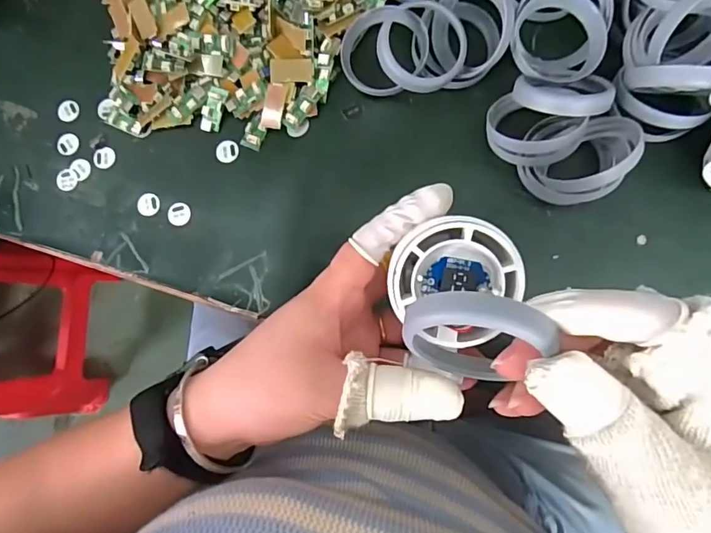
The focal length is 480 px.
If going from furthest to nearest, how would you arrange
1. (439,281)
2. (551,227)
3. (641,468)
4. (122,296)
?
(122,296) → (551,227) → (439,281) → (641,468)

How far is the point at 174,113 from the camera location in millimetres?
344

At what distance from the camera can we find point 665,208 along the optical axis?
33.1 cm

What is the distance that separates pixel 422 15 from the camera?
1.089ft

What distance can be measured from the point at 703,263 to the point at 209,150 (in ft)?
1.138

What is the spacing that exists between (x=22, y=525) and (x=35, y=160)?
0.840 ft

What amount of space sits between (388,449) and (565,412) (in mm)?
187

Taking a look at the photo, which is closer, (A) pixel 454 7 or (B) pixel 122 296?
(A) pixel 454 7

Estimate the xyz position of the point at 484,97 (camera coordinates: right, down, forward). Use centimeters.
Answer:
(8.9, -11.8, 34.0)

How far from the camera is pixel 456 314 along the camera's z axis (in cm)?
18.0

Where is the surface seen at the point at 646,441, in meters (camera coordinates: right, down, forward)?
(0.096, 0.058, 0.168)

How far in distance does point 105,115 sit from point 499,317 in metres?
0.331

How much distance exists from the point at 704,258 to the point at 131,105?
0.413 metres

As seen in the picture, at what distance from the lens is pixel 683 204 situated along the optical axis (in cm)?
33.1

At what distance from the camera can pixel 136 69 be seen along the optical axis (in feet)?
1.145

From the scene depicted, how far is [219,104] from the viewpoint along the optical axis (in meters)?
0.344

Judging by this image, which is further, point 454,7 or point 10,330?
point 10,330

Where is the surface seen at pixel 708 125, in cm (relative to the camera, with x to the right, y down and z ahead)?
(21.7, -8.7, 31.3)

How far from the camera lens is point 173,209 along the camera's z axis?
0.339 m

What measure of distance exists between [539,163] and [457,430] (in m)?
0.225

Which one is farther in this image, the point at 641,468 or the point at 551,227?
the point at 551,227

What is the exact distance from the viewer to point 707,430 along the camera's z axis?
17.2 centimetres

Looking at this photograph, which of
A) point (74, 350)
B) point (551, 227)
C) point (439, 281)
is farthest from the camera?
point (74, 350)
